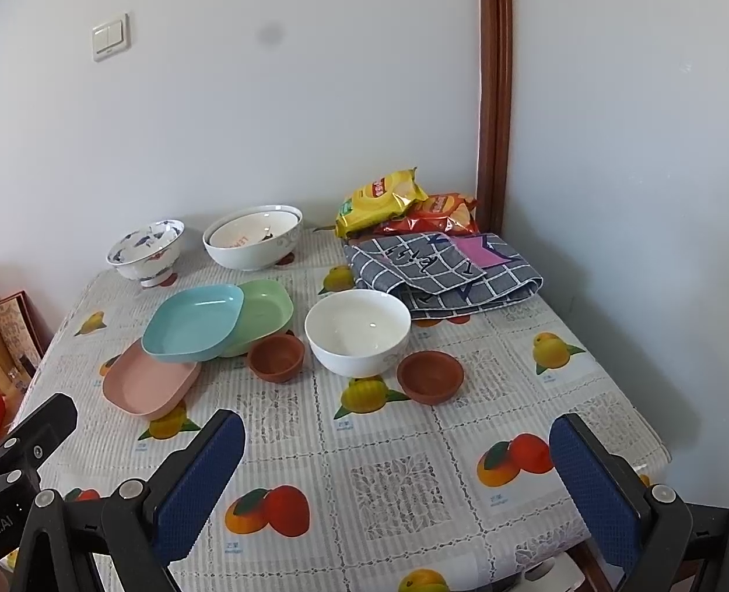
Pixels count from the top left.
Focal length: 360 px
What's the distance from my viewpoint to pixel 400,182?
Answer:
Depth: 0.642 m.
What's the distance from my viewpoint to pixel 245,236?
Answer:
Depth: 0.712 m.
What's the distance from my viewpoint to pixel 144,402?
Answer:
Depth: 0.389 m.
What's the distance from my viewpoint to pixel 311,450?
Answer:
Depth: 0.337 m.
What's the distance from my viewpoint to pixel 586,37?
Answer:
Depth: 0.392 m.
